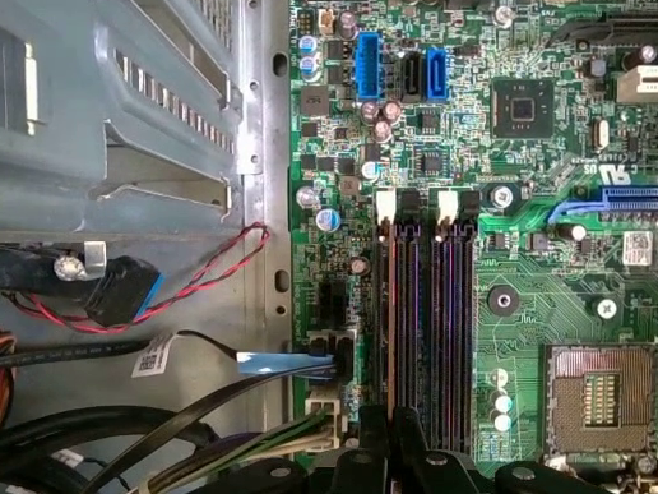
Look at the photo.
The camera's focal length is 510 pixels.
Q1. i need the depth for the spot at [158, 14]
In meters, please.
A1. approx. 0.118 metres

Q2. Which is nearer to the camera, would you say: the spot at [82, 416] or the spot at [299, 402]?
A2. the spot at [82, 416]

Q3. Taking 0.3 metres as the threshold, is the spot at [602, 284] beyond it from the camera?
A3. nope

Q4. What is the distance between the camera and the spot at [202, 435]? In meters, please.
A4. approx. 0.186 metres

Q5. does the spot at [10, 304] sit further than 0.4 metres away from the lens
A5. nope

